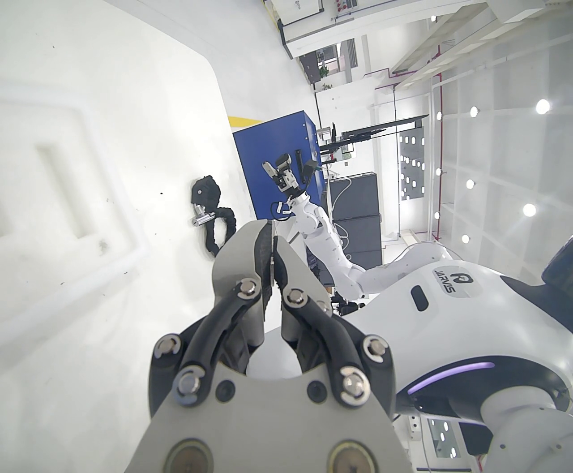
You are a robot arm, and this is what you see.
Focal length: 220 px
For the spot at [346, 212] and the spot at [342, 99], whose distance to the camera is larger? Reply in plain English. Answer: The farther one is the spot at [342, 99].
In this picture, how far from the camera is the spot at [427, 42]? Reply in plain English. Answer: About 462 centimetres from the camera.
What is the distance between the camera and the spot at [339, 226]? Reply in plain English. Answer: The depth is 388 centimetres.
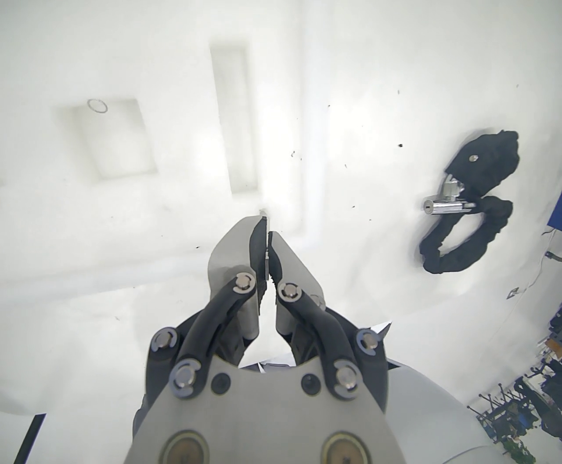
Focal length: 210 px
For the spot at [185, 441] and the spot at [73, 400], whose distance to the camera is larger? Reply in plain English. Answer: The farther one is the spot at [73, 400].
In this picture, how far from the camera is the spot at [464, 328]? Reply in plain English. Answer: About 184 centimetres from the camera.
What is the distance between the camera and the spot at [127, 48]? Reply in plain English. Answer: The depth is 10 centimetres.
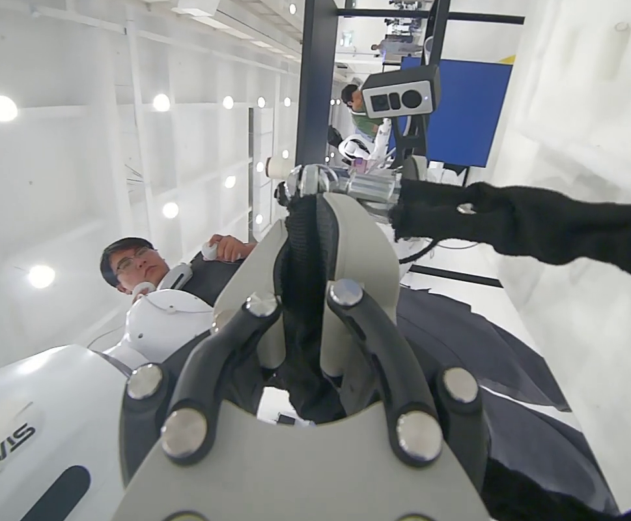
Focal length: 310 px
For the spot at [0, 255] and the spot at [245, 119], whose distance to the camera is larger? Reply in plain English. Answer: The farther one is the spot at [245, 119].
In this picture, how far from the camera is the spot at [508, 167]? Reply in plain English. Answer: About 52 centimetres from the camera.
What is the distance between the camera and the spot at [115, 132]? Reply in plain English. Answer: The depth is 300 centimetres.
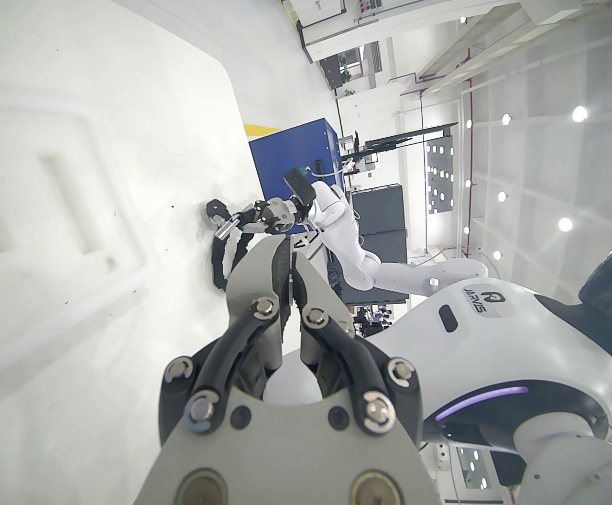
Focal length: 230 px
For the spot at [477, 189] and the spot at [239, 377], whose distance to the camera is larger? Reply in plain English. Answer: The farther one is the spot at [477, 189].
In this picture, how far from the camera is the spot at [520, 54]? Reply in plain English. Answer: About 381 centimetres from the camera.
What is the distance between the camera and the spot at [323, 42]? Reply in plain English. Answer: The depth is 428 centimetres.
